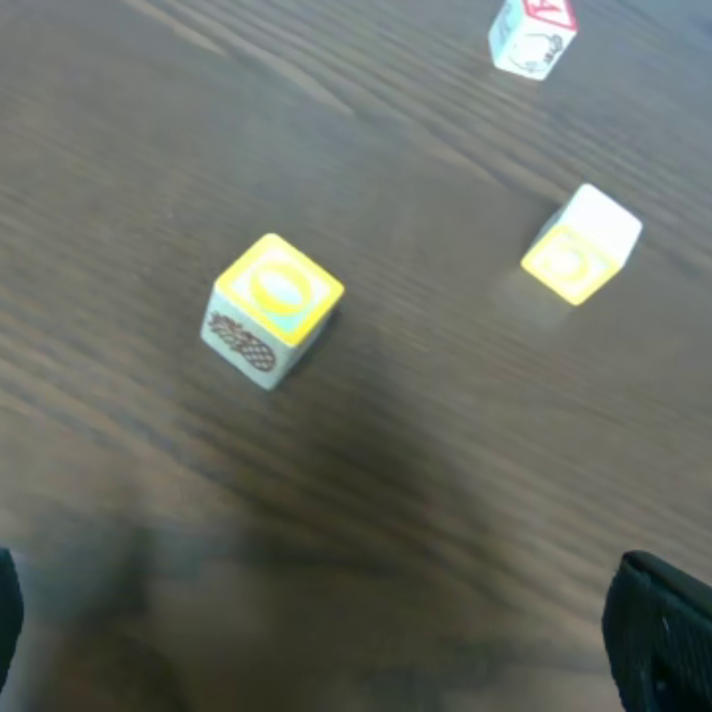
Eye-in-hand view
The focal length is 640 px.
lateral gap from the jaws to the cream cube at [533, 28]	right by 11.1 centimeters
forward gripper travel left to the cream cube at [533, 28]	28.4 centimeters
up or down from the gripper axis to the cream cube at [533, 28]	up
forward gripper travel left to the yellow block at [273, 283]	10.9 centimeters
